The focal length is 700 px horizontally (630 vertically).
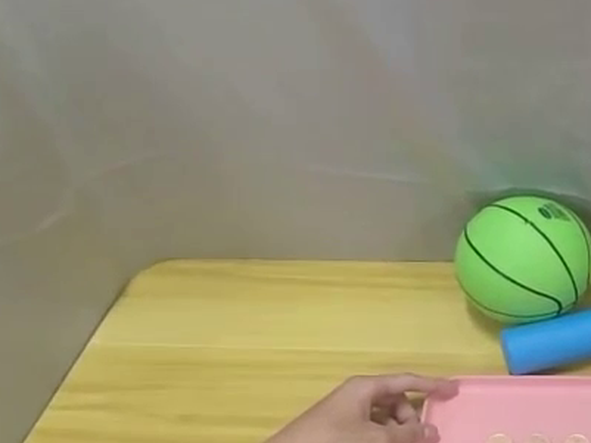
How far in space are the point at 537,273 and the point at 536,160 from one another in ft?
0.388

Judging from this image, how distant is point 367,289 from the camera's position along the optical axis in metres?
0.749

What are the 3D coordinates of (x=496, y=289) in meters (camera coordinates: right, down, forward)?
(0.170, 0.065, 0.600)

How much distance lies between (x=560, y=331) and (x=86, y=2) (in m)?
0.464

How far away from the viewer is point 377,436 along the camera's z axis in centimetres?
53.8

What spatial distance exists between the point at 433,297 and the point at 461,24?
1.034 ft

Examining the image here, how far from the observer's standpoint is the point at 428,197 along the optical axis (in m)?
0.696

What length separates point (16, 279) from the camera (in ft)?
2.370

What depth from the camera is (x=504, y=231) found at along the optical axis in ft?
1.954

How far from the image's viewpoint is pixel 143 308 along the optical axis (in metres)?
0.812

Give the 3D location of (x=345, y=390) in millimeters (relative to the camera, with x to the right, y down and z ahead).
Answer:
(37, 148, 568)

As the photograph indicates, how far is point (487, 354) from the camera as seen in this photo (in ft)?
2.101

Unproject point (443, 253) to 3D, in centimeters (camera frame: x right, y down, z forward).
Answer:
(15.3, 3.7, 75.1)

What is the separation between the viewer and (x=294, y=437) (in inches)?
20.94

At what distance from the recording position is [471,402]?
608 mm
